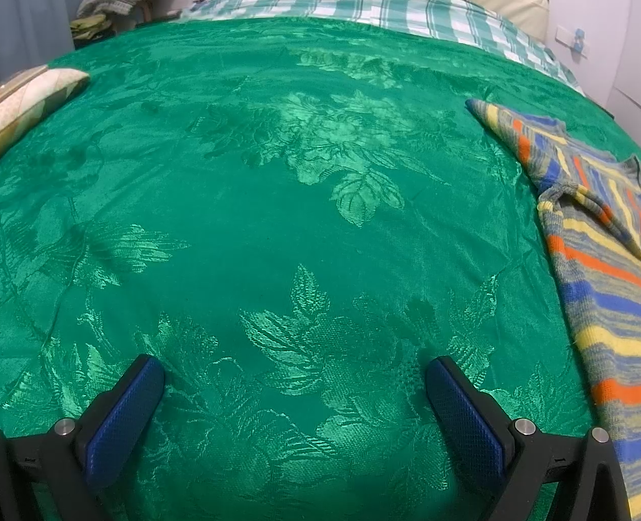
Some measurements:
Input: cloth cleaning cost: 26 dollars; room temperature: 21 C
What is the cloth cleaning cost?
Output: The cloth cleaning cost is 26 dollars.
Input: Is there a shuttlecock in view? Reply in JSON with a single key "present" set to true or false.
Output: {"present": false}
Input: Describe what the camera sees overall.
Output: A shiny green cover with a leaf and flower pattern fills most of the view, with a striped knitted-looking cloth lying along the right side. A green and white checked cloth is at the far end, and part of a patterned cushion shows on the left. Two black gripper fingers with blue pads reach in from the bottom.
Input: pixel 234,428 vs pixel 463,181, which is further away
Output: pixel 463,181
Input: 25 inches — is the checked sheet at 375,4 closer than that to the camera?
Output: no
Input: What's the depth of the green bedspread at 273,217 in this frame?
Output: 5 inches
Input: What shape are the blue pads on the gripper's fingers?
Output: Roughly rectangular
